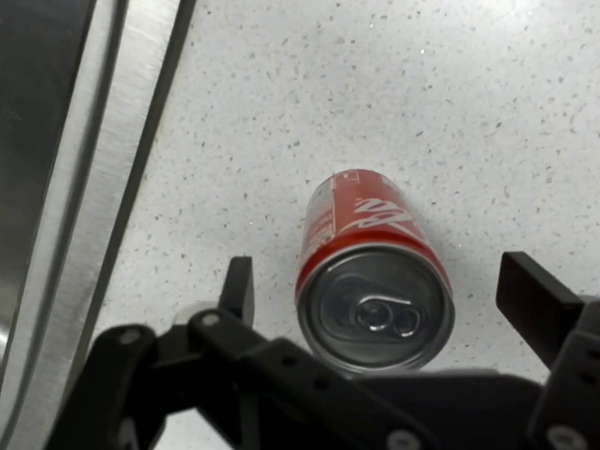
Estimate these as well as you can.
The can at pixel x=364, y=216 and the spot at x=300, y=55: which is further from the camera?
My answer is the spot at x=300, y=55.
The spot at x=476, y=70 and the spot at x=60, y=34: which is further from the camera?
My answer is the spot at x=60, y=34.
The spot at x=437, y=342 and the spot at x=361, y=76: which is further from the camera?
My answer is the spot at x=361, y=76.
The spot at x=251, y=170 and the spot at x=366, y=317: which is further from the camera?
My answer is the spot at x=251, y=170.
Kindly provide the distance between the spot at x=60, y=34 and the can at pixel x=364, y=216. (in inches)
My estimate is 12.2 inches.
Any idea how far the spot at x=476, y=70 is from the spot at x=437, y=342, in inches?
Approximately 5.8 inches.
Quick check: how far is the spot at x=251, y=170 from the spot at x=300, y=55, in inches?
It comes to 2.6 inches.
